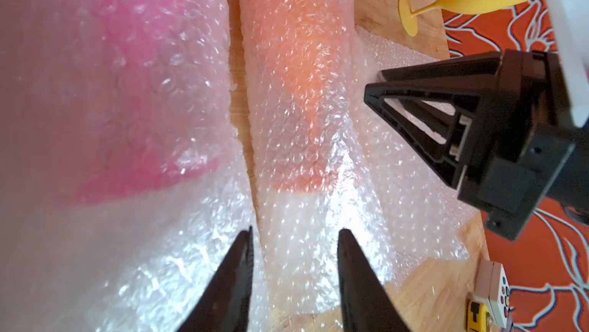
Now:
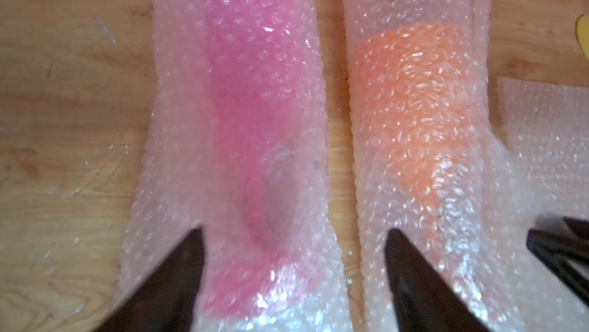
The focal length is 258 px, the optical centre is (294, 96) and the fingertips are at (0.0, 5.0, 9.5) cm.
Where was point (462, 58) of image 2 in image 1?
out of view
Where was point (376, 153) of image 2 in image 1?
[266, 55]
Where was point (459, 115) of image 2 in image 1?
[335, 15]
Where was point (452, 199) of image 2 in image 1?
[330, 81]
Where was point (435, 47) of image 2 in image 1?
out of view
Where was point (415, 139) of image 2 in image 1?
[301, 33]
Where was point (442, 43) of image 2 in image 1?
out of view
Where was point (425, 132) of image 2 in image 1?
[309, 26]
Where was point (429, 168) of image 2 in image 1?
[312, 57]
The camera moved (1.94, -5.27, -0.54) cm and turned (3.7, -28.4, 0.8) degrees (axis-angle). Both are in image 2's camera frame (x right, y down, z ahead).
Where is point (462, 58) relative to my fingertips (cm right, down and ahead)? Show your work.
Same point in image 1: out of view, so can't triangulate
Depth by eye ≈ 18.0 cm
Right of the camera ≈ 11.8 cm
Down from the camera ≈ -2.5 cm
Offset = (right, down, depth) - fingertips = (11.8, -2.5, 18.0) - (0.0, 5.0, 9.5) = (11.8, -7.5, 8.5) cm
Between the fingers? no
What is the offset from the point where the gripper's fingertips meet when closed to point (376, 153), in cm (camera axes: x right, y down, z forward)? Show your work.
Same point in image 1: (266, 55)
Lens distortion: small, but non-square pixels can throw off triangulation
Depth by eye ≈ 18.8 cm
Right of the camera ≈ 6.0 cm
Down from the camera ≈ 3.9 cm
Offset = (right, down, depth) - fingertips = (6.0, 3.9, 18.8) - (0.0, 5.0, 9.5) = (6.0, -1.1, 9.3) cm
Between the fingers? no
